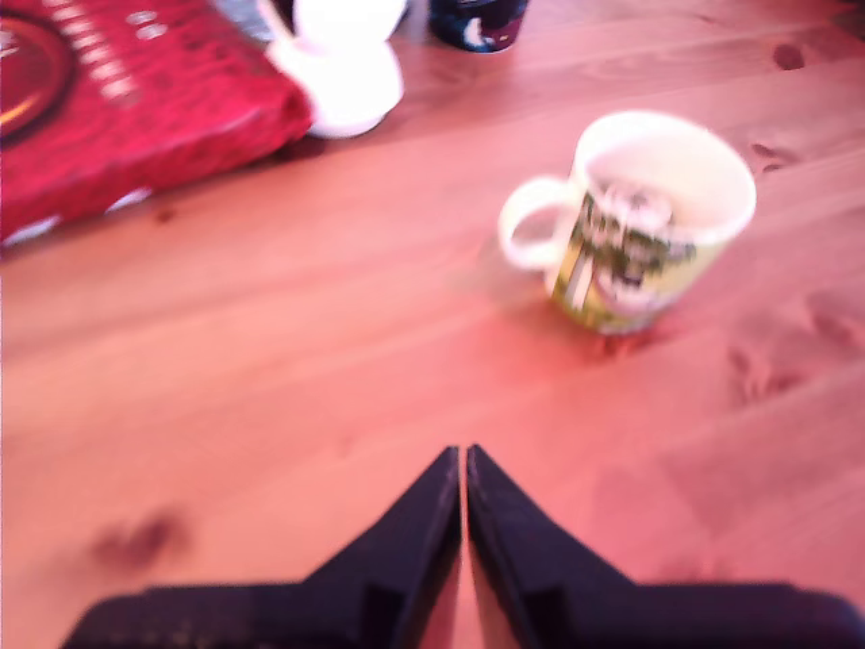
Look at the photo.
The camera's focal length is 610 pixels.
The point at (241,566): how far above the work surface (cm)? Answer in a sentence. Its height is 0.0 cm.
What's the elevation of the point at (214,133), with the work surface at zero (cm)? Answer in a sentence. It's 3.7 cm up.
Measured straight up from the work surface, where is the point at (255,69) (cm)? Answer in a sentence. It's 4.4 cm up.
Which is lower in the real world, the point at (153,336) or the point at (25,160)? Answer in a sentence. It's the point at (153,336).
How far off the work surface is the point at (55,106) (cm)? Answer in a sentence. It's 4.7 cm up.
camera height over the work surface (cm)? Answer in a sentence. The camera is at 25.2 cm.
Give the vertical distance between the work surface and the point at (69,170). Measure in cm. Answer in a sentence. It's 4.0 cm up.
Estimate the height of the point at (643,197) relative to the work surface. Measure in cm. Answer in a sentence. Its height is 3.9 cm.
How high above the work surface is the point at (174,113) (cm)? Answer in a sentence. It's 4.4 cm up.
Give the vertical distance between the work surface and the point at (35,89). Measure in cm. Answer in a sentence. Its height is 4.9 cm.
